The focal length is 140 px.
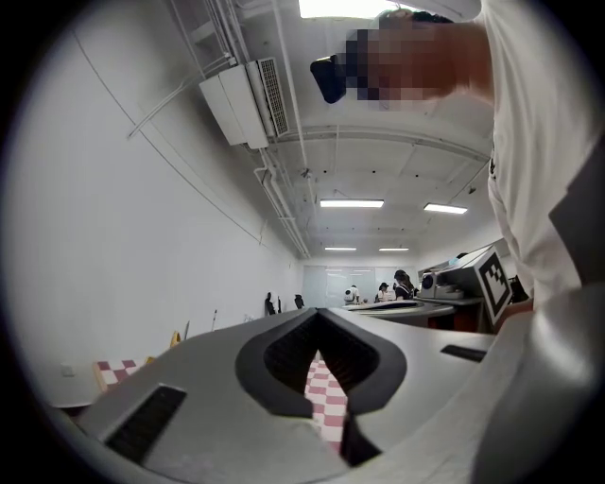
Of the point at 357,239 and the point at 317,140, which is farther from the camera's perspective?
the point at 357,239

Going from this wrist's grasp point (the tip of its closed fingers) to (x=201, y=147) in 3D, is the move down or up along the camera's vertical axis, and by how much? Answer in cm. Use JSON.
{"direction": "up", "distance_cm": 105.1}

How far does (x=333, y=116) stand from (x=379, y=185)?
179.9cm

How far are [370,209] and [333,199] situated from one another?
171.1 cm

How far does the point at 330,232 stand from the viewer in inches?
199.47

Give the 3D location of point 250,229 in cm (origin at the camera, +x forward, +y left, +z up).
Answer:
(230.9, 97.1, 20.2)

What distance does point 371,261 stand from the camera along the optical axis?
4662 mm

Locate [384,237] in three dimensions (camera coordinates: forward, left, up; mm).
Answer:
(4756, -2662, 125)

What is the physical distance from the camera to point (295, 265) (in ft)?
15.317

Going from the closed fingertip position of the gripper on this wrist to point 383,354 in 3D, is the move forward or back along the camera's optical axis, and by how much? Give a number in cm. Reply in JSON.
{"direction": "back", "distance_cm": 5.6}

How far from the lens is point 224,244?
1.714m

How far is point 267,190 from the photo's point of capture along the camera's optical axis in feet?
6.706

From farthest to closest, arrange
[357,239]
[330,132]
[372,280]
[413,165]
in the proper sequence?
1. [357,239]
2. [372,280]
3. [413,165]
4. [330,132]

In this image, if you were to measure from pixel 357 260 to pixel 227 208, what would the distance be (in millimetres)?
4198

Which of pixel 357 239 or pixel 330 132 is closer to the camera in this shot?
pixel 330 132

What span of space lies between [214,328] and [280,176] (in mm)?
2378

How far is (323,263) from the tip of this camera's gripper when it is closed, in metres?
4.770

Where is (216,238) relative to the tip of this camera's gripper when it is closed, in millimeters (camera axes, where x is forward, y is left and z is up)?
(1472, 1130, 85)

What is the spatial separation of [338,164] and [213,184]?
204.1cm

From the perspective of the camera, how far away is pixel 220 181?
5.051 ft

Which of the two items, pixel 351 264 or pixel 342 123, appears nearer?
pixel 342 123

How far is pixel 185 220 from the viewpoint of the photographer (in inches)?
44.82

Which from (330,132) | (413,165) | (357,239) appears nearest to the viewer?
(330,132)

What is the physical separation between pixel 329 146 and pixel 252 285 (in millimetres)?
2661

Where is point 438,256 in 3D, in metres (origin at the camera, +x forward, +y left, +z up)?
(3.651, -4.098, -0.490)

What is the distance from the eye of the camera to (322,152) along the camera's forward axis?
2172mm

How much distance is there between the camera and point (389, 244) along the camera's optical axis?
4.808 metres
